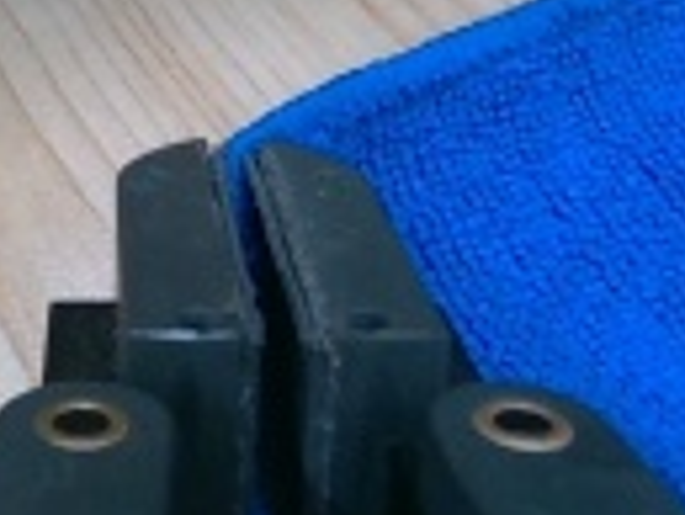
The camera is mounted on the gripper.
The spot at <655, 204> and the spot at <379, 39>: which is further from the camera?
It's the spot at <379, 39>.
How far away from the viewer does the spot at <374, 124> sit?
Its depth is about 14.8 cm.
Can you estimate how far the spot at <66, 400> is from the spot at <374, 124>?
About 8.4 cm.
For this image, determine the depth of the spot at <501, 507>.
6.6 cm.
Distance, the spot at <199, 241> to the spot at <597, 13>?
Close to 9.6 cm.
